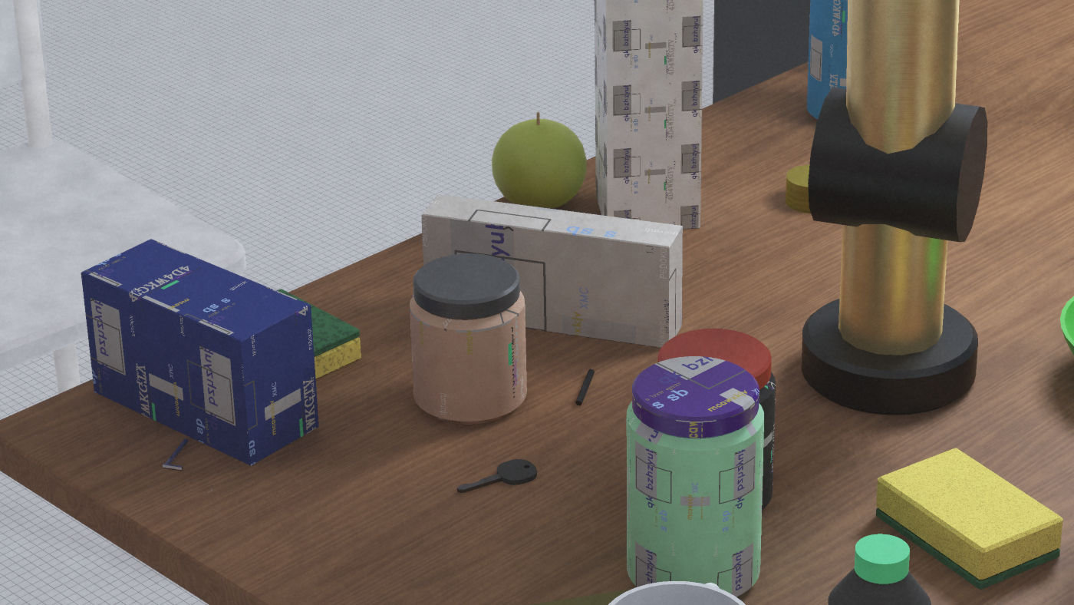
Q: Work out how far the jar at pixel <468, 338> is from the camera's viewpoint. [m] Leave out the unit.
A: 1.79
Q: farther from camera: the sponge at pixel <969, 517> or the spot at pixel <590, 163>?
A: spot at pixel <590, 163>
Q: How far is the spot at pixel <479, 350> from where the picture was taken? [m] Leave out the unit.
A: 1.79
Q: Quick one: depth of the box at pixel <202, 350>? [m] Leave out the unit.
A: 1.77
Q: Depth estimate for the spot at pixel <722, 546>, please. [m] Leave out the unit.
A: 1.60
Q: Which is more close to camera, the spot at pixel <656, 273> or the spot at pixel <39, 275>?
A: spot at pixel <656, 273>
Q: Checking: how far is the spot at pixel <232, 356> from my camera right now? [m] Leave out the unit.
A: 1.75
